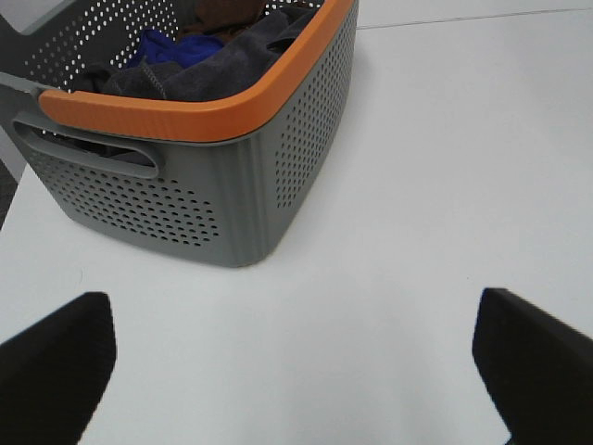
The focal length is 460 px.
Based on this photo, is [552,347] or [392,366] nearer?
[552,347]

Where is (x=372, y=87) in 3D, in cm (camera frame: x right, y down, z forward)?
(10.2, -15.2, 60.7)

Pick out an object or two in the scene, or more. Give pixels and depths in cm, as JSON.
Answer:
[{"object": "blue cloth", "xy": [171, 44], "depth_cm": 55.2}, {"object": "towel", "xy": [227, 65], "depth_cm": 50.7}]

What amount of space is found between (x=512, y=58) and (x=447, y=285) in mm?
393

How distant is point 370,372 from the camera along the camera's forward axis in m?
0.360

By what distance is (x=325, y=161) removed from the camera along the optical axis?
0.517 metres

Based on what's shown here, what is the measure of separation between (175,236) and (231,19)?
0.318 m

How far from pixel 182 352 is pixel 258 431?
0.089 metres

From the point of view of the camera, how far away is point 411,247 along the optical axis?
43.6 cm

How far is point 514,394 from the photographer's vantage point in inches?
4.10

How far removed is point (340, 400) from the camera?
1.138 ft

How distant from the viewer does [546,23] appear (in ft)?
2.285

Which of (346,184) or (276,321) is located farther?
(346,184)

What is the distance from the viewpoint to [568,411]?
86 mm

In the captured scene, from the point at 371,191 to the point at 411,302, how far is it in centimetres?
13.4

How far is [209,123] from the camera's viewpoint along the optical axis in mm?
272

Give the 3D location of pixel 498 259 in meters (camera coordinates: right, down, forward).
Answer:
(0.188, 0.052, 0.425)

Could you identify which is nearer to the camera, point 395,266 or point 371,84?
point 395,266
